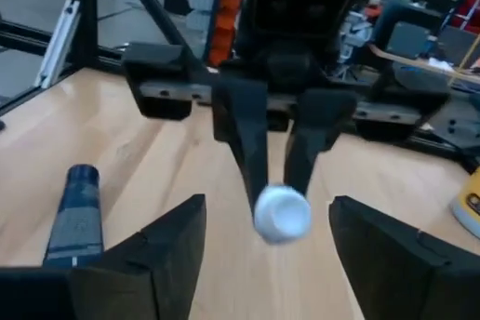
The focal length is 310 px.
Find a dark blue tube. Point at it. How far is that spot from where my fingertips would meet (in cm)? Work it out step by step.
Where the fingertips would meet: pixel (268, 207), depth ≈ 10.9 cm
Dark blue tube: pixel (75, 242), depth ≈ 24.2 cm
Ahead = object depth - fingertip depth = 24.2 - 10.9 = 13.3 cm
Right of the fingertips ≈ -14.1 cm
Down from the fingertips ≈ 5.0 cm
Total distance = √(ahead² + right² + down²) = √(13.3² + (-14.1)² + 5.0²) = 20.0 cm
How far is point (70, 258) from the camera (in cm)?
23.3
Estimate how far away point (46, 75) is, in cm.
44.8
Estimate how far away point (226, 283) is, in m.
0.255
